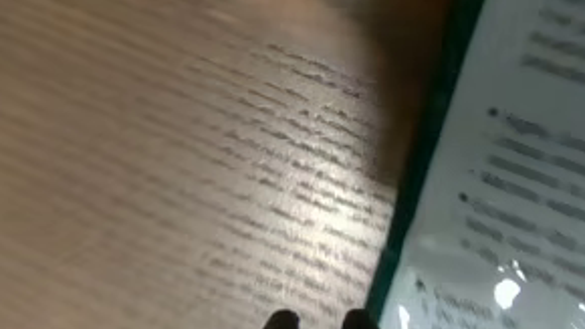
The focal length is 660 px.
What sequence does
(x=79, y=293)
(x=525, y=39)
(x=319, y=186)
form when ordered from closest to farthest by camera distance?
(x=525, y=39), (x=319, y=186), (x=79, y=293)

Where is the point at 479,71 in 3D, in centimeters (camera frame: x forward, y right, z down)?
(10.2, 3.0, -1.5)

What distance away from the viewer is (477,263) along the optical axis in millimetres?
110

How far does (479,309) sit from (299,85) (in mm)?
51

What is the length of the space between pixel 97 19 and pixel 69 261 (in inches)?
2.23

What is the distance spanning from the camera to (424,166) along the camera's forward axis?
0.111 metres

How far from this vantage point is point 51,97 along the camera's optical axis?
138 mm

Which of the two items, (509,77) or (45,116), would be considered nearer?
(509,77)

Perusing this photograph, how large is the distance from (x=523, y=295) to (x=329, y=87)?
4.9 centimetres

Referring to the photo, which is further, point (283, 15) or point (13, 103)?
point (13, 103)

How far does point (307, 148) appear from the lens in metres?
0.125

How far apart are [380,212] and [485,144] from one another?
0.094 ft

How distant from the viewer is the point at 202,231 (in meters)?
0.139

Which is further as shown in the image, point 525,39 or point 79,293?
point 79,293

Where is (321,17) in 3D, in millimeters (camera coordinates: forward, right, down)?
(116, 5, -26)

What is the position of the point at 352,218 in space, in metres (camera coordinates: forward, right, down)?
(0.128, 0.012, 0.010)

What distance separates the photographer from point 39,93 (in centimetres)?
13.8

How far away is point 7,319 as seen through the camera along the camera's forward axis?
0.163 m

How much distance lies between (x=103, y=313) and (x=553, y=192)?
0.103 m

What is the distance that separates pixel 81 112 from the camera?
13.7cm

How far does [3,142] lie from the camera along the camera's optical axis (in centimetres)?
14.5

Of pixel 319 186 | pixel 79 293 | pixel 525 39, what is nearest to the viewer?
pixel 525 39
